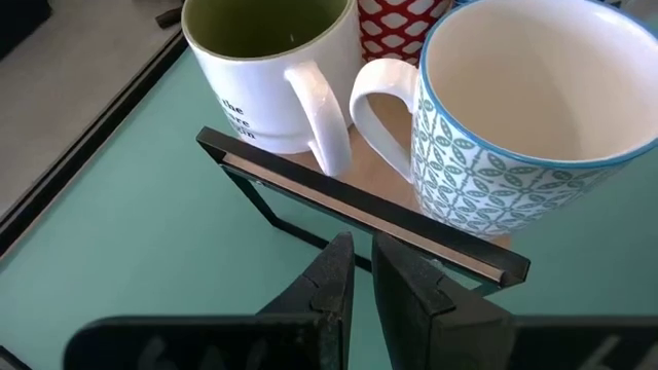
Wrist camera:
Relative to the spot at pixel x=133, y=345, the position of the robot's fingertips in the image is higher.
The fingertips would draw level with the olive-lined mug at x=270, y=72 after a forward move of 0.08m.
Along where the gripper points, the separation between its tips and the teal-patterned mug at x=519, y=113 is 0.06m.
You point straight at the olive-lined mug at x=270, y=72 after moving 0.04m to the left and 0.05m up.
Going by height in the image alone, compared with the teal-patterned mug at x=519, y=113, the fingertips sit lower.
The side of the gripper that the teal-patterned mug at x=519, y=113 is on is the right.
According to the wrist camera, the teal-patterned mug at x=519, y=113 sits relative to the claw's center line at 0.03m up.
